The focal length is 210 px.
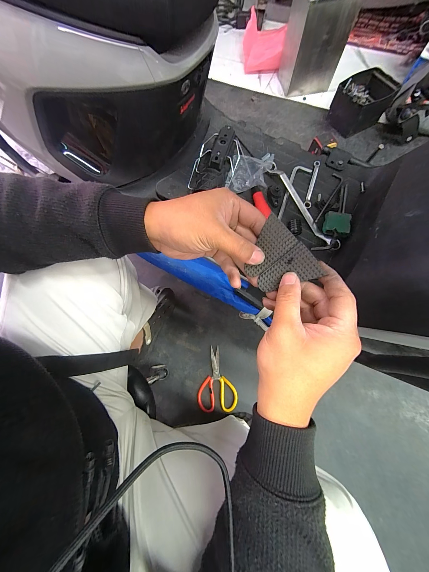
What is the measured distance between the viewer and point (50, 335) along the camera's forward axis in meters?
0.34

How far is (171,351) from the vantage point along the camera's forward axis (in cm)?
74.3

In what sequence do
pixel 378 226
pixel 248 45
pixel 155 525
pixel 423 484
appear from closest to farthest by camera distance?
pixel 155 525
pixel 378 226
pixel 423 484
pixel 248 45

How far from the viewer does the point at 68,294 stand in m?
0.33

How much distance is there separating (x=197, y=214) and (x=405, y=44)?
1801 millimetres

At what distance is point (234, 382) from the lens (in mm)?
684

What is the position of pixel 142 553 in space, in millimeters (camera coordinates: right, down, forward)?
(-90, 330, 260)

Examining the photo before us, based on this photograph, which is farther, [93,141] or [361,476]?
[361,476]

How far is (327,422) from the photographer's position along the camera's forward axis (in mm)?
654

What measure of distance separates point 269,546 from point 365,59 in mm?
1906

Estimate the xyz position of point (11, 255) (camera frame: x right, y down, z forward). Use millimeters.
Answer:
(-238, -36, 248)

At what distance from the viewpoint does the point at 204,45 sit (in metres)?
0.32

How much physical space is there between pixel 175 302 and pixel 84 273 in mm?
455

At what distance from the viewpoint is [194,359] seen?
73.1 cm

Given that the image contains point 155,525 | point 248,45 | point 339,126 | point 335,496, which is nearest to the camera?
point 335,496

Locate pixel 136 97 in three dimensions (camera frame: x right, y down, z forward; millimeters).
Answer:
(-122, -296, 330)

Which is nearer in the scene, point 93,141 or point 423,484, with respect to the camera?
point 93,141

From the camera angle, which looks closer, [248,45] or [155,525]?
[155,525]

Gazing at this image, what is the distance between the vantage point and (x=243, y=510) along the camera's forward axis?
0.586ft

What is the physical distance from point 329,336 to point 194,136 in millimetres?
575

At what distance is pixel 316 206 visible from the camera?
0.49 meters

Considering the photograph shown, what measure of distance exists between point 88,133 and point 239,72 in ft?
4.00

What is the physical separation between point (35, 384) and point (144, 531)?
241mm
